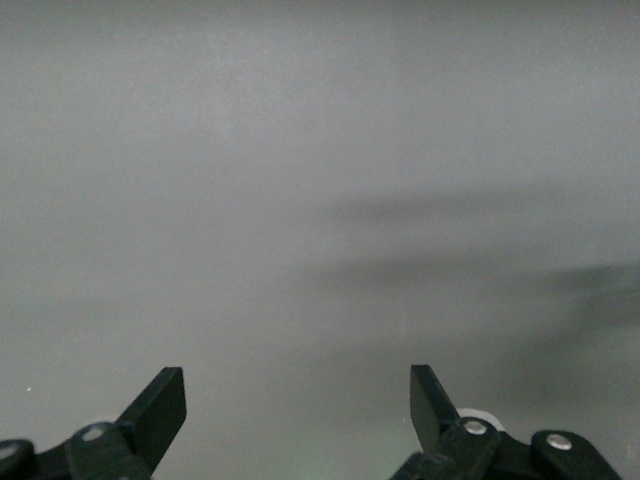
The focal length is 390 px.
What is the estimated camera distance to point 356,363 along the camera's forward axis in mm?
569

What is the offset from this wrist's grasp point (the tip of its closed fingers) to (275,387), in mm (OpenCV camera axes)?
(-61, 153, 417)

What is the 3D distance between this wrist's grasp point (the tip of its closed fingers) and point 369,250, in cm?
36.7

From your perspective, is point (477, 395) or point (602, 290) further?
point (477, 395)

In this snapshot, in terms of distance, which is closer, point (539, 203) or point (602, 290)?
point (539, 203)

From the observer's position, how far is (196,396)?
0.586m

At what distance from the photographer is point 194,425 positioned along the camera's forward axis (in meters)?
0.600

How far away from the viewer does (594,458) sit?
9.1 cm

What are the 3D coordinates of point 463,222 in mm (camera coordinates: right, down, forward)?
(185, -29, 510)

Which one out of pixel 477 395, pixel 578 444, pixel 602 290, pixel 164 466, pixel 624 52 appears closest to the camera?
pixel 578 444

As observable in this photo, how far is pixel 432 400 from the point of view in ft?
0.397

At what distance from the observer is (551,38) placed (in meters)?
0.448

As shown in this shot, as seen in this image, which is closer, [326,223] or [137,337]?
[326,223]

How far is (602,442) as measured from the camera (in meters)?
0.606

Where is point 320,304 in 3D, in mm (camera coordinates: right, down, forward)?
(-4, 84, 543)

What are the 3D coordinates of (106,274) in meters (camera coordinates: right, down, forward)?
(-0.299, 0.042, 0.531)

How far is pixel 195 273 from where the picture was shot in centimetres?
53.0

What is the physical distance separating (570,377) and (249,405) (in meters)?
0.485

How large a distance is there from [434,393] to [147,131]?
474 millimetres

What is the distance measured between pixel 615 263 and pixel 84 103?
2.365 feet

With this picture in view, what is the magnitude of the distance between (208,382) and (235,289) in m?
0.159

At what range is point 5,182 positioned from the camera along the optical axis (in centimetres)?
49.5

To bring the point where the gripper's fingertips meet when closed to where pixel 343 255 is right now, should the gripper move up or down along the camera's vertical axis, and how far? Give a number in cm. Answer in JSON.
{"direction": "up", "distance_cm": 4.7}

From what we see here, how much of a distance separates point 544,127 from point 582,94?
0.182ft

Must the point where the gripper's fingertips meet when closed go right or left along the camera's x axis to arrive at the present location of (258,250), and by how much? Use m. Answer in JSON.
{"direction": "left", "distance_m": 0.076}

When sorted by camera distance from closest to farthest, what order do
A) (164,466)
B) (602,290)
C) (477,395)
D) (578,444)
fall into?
(578,444)
(602,290)
(477,395)
(164,466)

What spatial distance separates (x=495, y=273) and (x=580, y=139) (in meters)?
0.197
